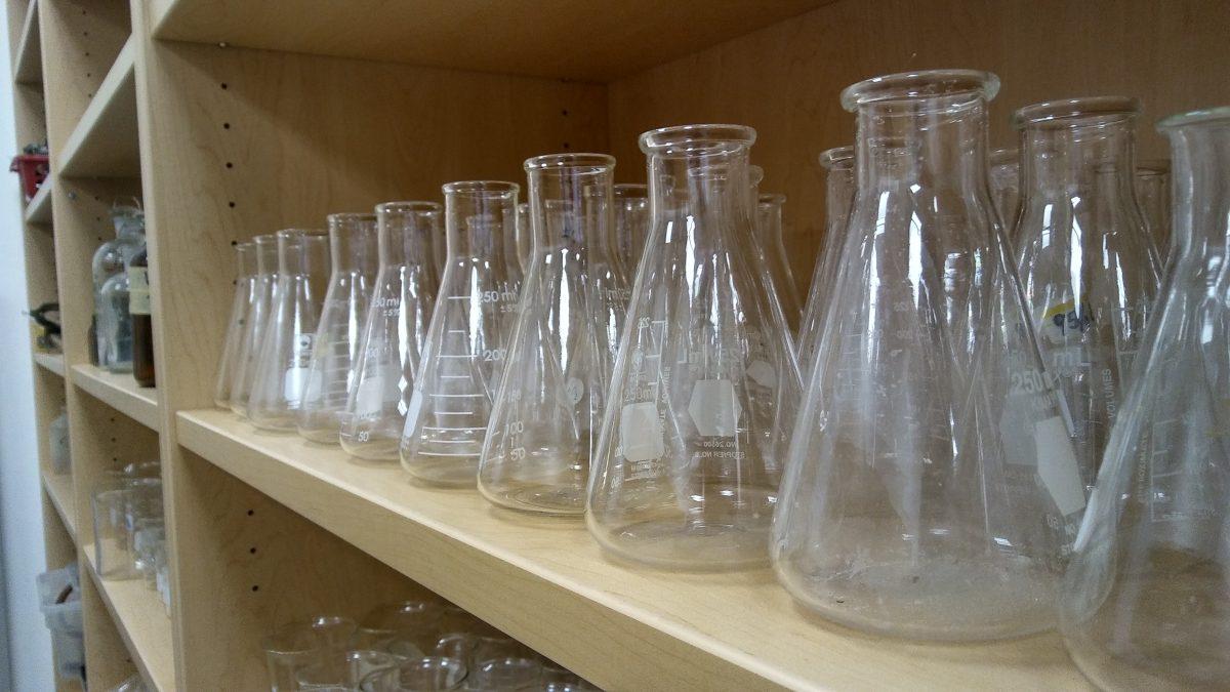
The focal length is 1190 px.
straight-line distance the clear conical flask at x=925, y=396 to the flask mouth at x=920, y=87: 0.08 m.
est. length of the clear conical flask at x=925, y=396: 0.14 m.
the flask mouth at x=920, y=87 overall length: 0.04 m.
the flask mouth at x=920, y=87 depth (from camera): 0.31 m.
